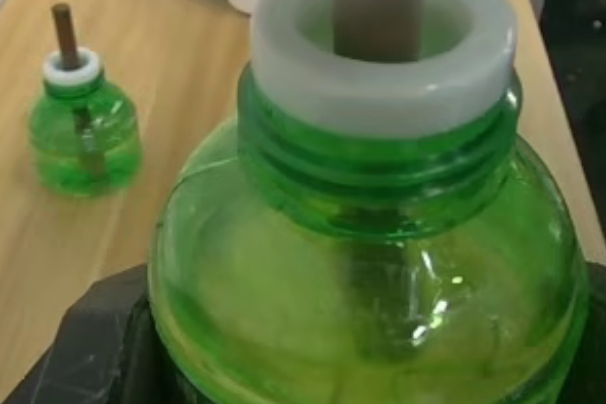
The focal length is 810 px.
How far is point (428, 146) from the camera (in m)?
0.062
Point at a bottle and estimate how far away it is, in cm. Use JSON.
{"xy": [371, 271], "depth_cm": 6.9}
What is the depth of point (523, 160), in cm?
7.6
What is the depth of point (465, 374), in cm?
7.0
